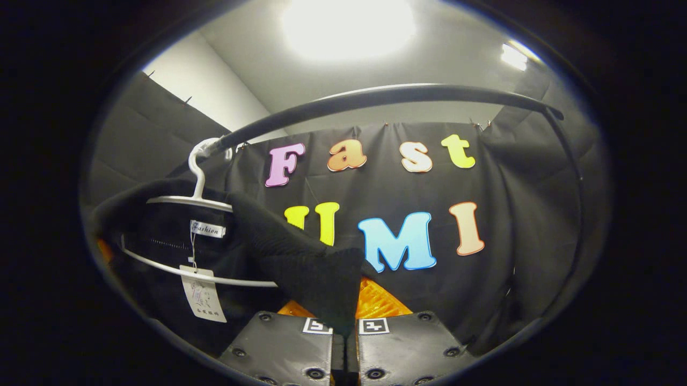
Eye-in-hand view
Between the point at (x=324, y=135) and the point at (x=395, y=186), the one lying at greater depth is the point at (x=324, y=135).
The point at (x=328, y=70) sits 141.5 cm from the camera.
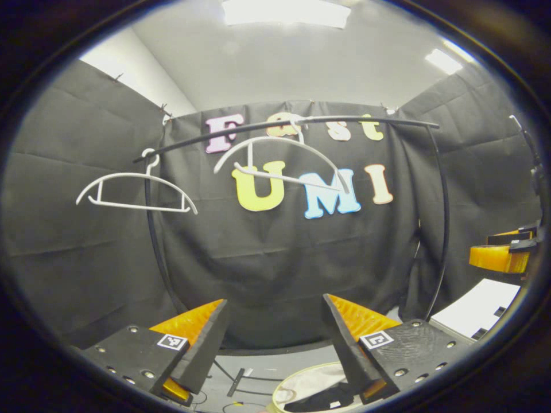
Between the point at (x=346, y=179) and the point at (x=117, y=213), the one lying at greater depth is the point at (x=346, y=179).
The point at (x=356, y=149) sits 110.4 cm from the camera.
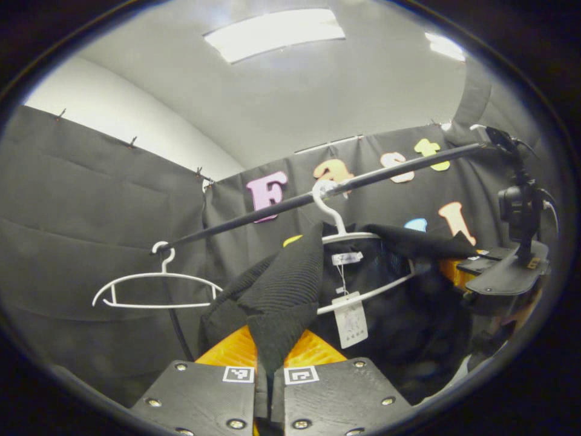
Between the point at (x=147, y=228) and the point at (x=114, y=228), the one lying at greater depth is the point at (x=147, y=228).
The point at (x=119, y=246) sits 64.0 cm from the camera.
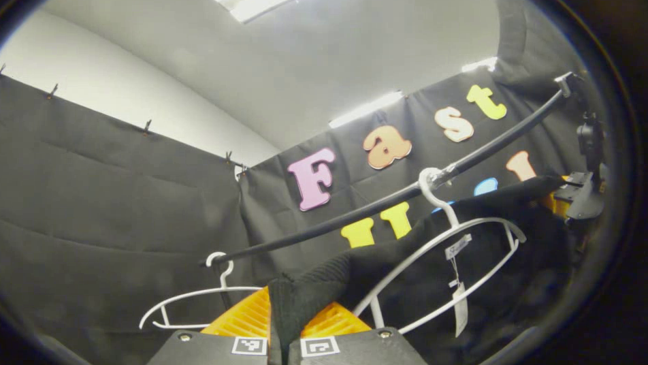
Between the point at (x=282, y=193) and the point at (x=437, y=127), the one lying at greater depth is the point at (x=282, y=193).
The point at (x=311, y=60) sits 180.6 cm from the camera.
